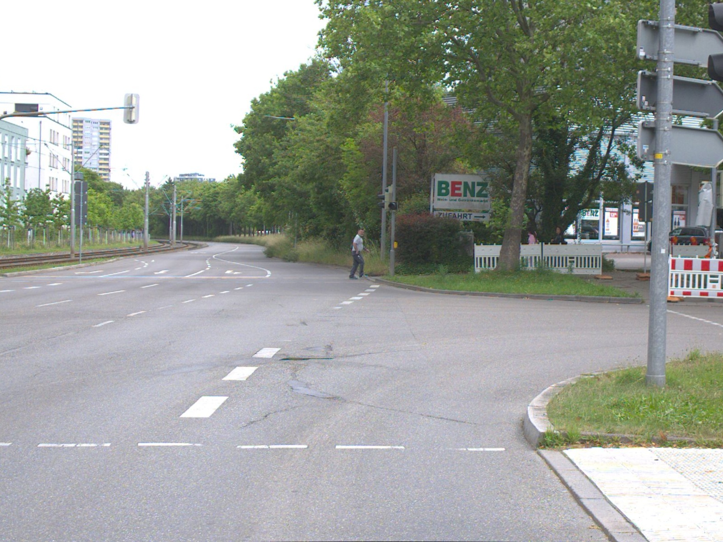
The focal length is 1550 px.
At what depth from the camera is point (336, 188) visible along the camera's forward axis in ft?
244

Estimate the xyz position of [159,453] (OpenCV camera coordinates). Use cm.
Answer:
(-140, 126, 1073)

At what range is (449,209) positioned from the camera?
55.6 meters

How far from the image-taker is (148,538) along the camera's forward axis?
7.98 metres

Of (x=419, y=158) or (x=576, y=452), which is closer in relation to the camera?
(x=576, y=452)

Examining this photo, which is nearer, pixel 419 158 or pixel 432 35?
pixel 432 35

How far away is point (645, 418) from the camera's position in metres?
11.9

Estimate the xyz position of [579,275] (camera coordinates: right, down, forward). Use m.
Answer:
(6.35, 0.13, 45.15)

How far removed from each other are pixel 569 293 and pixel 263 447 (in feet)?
90.4

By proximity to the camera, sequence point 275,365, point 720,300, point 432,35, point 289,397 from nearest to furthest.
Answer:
point 289,397 < point 275,365 < point 720,300 < point 432,35

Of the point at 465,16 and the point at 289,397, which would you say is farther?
the point at 465,16

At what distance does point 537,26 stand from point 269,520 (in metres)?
39.4

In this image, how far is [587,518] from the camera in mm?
8523

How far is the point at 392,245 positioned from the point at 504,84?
18.0 metres

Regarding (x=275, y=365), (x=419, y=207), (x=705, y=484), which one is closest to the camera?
(x=705, y=484)

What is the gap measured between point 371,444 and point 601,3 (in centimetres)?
2901

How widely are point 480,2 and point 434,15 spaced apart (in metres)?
4.50

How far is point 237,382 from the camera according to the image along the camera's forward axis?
15.5 metres

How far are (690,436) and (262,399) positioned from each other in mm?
4494

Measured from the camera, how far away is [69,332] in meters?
23.1

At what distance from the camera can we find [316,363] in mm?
17952

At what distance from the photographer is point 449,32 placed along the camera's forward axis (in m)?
48.7

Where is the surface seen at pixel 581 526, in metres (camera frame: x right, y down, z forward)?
(1.18, 1.37, 8.32)
